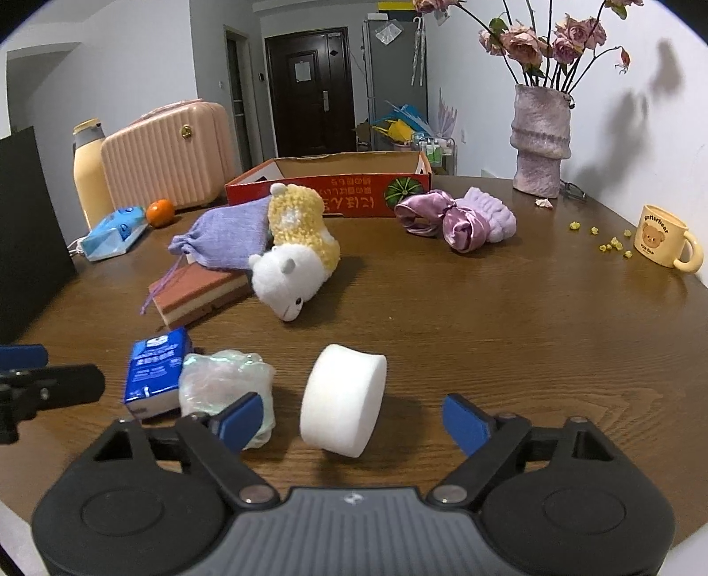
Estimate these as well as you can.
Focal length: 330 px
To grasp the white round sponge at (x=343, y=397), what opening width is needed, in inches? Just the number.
1.6

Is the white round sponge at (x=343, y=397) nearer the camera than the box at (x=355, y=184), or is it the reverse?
white round sponge

